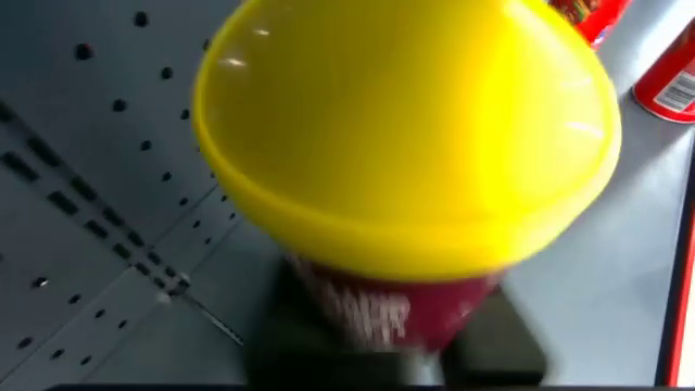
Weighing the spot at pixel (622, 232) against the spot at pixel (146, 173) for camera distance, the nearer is the spot at pixel (146, 173).
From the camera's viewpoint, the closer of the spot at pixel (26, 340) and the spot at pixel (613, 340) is the spot at pixel (26, 340).
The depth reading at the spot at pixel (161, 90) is 16.9 centimeters.
